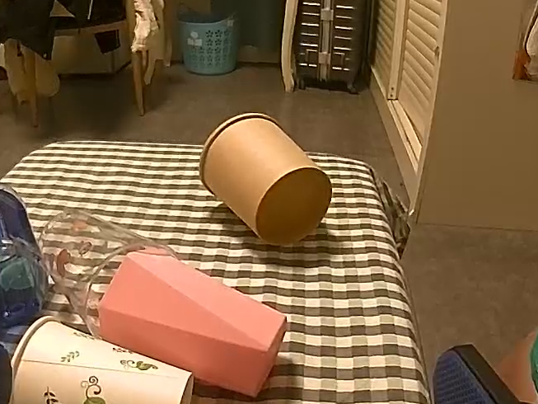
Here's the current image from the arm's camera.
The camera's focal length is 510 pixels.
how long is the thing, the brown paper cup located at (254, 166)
Estimated 11.8 centimetres.
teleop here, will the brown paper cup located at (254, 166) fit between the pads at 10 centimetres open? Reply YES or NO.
YES
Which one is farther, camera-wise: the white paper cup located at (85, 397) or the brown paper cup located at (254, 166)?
The brown paper cup, it's more distant.
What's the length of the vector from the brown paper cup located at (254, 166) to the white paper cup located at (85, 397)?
About 23.5 centimetres apart.
